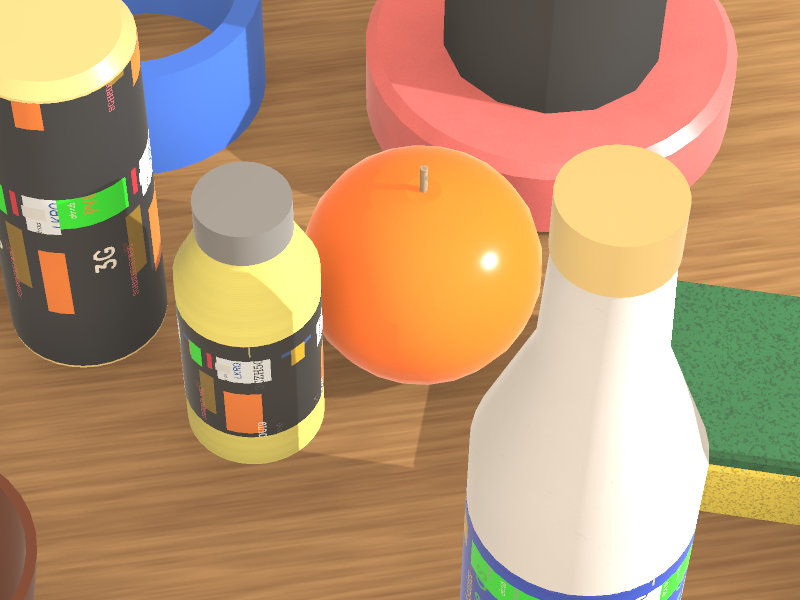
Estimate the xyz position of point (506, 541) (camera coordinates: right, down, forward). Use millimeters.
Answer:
(26, 60, 540)

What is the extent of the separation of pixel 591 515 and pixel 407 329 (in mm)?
172

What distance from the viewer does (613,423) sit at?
50.8 cm

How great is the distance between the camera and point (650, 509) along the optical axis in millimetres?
524

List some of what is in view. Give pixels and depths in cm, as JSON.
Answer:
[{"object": "bottle", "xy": [249, 317], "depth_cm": 65.2}]

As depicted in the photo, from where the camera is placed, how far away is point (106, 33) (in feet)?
2.108

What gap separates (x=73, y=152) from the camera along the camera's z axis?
649 millimetres

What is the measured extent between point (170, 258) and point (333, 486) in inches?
4.44

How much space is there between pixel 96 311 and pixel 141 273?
0.062 ft

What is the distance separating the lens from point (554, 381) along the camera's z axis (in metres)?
0.507

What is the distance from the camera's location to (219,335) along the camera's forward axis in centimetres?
65.8

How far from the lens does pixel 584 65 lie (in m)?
0.745

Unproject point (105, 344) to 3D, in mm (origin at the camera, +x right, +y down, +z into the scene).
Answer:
(-97, 15, 720)

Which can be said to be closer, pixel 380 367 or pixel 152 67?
pixel 380 367

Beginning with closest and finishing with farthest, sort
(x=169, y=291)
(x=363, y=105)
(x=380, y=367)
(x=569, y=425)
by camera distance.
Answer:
(x=569, y=425) → (x=380, y=367) → (x=169, y=291) → (x=363, y=105)

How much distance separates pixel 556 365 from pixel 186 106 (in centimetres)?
30.0

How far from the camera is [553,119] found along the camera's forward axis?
76.0cm

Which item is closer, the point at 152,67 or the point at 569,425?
the point at 569,425
